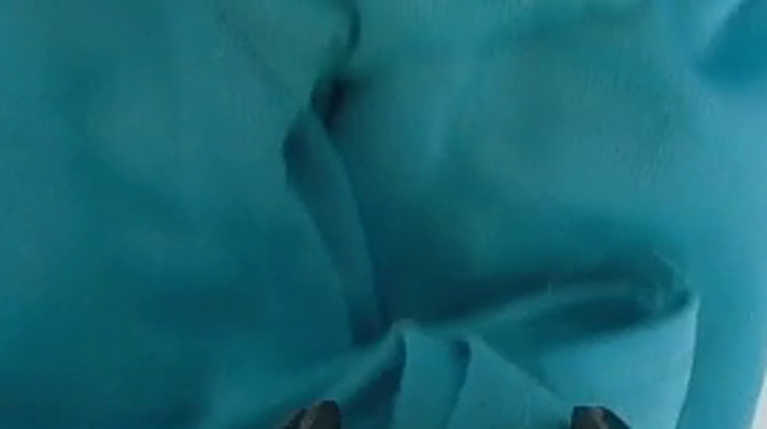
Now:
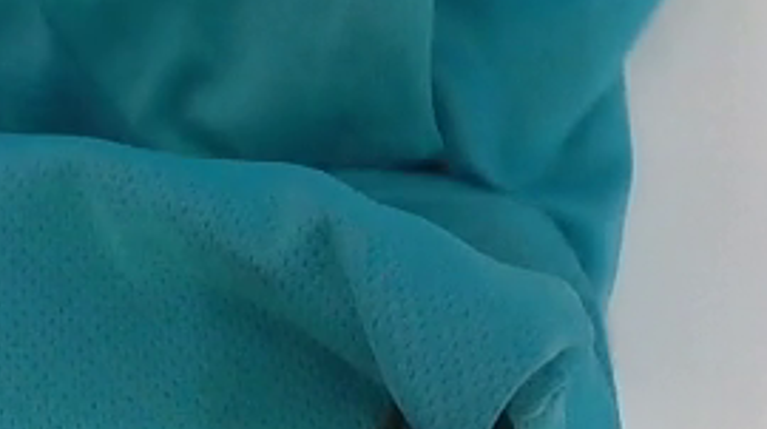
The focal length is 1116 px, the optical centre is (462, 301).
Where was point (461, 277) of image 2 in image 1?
moved
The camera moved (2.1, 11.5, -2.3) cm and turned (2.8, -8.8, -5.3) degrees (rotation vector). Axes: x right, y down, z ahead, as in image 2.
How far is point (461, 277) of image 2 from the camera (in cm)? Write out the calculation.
In image 1: it moved, so can't triangulate
Depth by eye ≈ 13.4 cm
